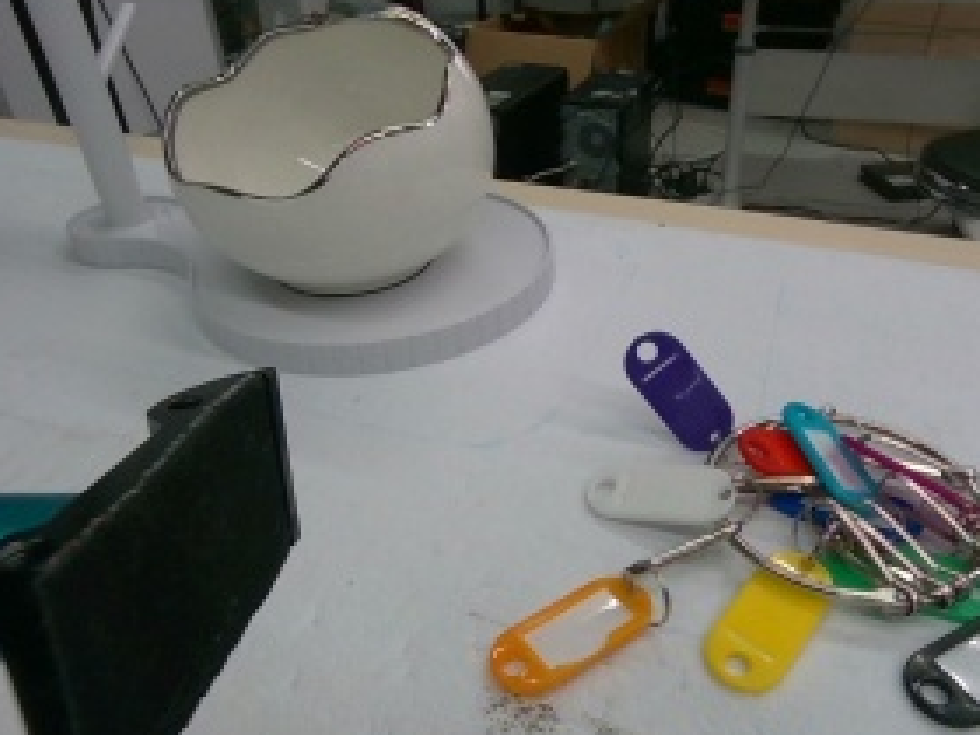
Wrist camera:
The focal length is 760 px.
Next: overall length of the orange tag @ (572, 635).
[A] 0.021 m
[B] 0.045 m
[B]
